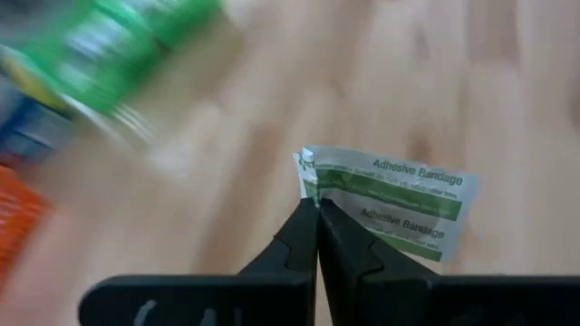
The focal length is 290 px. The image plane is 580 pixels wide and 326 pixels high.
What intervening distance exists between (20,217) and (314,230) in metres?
0.325

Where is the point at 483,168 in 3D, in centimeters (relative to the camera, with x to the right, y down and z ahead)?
(13.8, 0.2, 20.9)

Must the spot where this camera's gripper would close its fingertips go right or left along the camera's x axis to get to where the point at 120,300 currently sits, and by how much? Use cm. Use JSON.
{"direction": "left", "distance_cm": 3.0}

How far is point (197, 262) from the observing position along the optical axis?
0.225 m

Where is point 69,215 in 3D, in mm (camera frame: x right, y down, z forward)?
(-210, 47, 274)

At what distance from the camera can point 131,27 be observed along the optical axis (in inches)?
12.00

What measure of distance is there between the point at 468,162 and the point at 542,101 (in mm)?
79

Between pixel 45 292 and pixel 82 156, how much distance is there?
0.133 m

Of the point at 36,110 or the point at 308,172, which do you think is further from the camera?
the point at 36,110

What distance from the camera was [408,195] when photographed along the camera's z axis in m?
0.099

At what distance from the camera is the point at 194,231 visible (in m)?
0.238

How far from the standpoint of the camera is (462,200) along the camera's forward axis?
0.098 metres

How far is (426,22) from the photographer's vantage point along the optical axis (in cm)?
28.7

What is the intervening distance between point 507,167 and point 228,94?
0.249m

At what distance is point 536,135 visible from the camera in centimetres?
21.2

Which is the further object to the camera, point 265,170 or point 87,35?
point 87,35

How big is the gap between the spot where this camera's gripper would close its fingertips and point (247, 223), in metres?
0.132

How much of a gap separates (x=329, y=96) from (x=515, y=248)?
18.0cm

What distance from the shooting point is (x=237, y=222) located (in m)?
0.233

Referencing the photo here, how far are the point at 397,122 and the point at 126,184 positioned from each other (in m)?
0.252

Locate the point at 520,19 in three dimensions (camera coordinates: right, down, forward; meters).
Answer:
(0.208, -0.133, 0.263)

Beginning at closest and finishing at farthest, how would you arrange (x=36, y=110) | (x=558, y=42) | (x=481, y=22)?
1. (x=558, y=42)
2. (x=481, y=22)
3. (x=36, y=110)

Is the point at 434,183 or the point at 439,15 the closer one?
the point at 434,183

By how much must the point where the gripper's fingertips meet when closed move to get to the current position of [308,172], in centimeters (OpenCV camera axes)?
(-0.4, -1.7, -1.0)

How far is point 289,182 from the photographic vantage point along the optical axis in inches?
9.40

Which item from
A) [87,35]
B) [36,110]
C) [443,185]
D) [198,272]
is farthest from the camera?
[87,35]

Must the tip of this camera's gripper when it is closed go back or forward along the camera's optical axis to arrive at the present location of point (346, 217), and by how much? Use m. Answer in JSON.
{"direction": "back", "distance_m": 0.021}
